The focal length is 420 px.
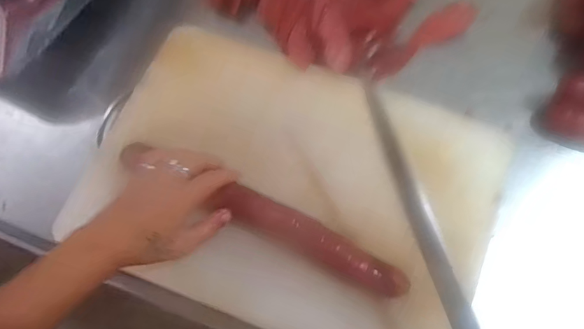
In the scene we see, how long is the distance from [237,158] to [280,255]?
0.13 m

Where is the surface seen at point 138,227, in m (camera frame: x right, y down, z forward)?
(-0.138, 0.059, 0.404)

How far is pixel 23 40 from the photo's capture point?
0.54 m

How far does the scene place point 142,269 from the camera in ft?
1.35

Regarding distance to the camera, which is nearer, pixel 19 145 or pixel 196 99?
pixel 196 99

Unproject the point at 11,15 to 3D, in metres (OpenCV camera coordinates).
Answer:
(-0.310, -0.167, 0.525)

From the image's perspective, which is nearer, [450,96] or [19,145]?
[450,96]

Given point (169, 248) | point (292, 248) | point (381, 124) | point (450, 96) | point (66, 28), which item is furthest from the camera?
point (66, 28)

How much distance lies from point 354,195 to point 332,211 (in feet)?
0.10

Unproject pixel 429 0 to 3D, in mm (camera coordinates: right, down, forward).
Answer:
(256, -303, 763)

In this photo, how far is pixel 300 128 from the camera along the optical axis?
0.50 metres

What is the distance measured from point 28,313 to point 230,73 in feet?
1.03

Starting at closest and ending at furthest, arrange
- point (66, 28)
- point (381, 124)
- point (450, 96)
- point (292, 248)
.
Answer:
point (381, 124) < point (292, 248) < point (450, 96) < point (66, 28)

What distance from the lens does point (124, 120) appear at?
536 mm

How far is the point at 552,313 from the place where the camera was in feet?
1.41

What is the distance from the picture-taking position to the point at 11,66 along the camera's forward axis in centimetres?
54.6

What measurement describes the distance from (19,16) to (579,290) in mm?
704

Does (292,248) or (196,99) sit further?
(196,99)

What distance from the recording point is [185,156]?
0.43 m

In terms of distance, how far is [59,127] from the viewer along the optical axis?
1.888 ft

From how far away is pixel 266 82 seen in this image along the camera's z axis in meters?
0.52

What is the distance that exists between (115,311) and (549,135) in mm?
504

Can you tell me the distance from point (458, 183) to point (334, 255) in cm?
16.4
